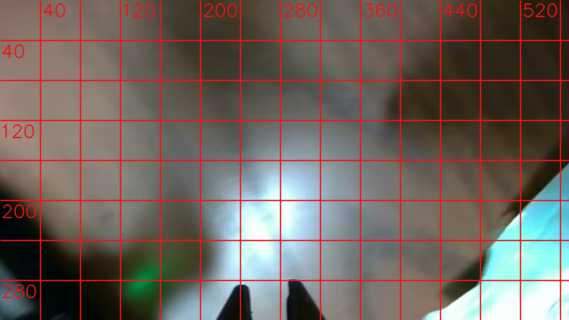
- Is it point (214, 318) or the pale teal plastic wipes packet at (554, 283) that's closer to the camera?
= pale teal plastic wipes packet at (554, 283)
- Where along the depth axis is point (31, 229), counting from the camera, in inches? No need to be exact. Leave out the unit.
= 9
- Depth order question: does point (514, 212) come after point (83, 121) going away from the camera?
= No
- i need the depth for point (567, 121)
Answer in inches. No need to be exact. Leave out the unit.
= 5
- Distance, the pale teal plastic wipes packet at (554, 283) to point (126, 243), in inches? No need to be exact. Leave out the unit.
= 8
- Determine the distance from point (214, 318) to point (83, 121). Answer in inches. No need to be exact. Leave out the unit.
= 5
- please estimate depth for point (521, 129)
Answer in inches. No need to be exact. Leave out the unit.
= 5
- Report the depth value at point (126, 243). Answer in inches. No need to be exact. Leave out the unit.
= 8
